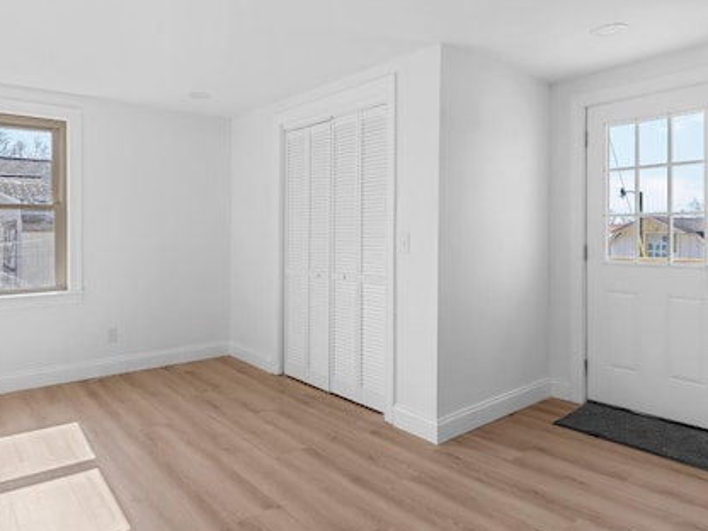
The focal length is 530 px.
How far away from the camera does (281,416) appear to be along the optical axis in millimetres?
3662

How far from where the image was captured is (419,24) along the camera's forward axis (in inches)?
114

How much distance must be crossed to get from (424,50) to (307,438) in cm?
251

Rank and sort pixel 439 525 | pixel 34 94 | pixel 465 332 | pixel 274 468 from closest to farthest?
pixel 439 525 < pixel 274 468 < pixel 465 332 < pixel 34 94

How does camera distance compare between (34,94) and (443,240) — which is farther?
(34,94)

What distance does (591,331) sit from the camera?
13.0 ft

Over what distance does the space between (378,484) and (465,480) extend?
1.49 ft

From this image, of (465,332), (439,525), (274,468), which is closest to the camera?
(439,525)

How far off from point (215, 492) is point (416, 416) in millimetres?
1325

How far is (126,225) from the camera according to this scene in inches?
182

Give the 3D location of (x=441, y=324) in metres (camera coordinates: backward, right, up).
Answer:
(-3.27, 0.53, -0.36)

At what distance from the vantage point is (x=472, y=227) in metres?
3.46

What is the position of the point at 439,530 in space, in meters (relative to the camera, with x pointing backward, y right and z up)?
(-2.34, 0.37, -1.14)

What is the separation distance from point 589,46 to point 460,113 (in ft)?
2.82

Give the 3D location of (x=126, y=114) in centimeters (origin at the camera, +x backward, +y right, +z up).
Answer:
(-457, -203, 134)

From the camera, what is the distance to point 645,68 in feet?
11.7

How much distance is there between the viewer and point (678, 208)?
3.54 meters

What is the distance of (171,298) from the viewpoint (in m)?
4.93

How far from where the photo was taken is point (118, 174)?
4.55 m

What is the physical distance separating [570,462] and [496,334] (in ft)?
3.00

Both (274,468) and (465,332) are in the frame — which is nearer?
(274,468)

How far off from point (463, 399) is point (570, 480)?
788mm

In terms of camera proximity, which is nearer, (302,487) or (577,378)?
(302,487)
